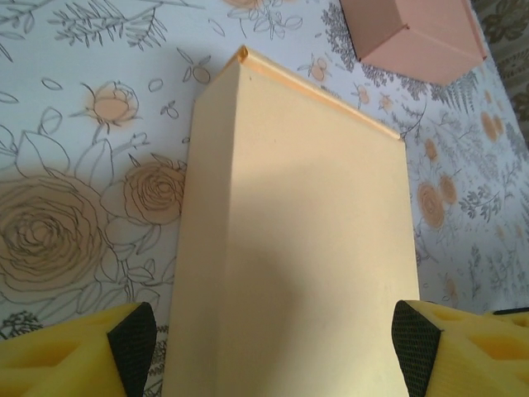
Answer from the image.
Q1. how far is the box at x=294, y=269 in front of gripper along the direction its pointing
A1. 1.9 centimeters

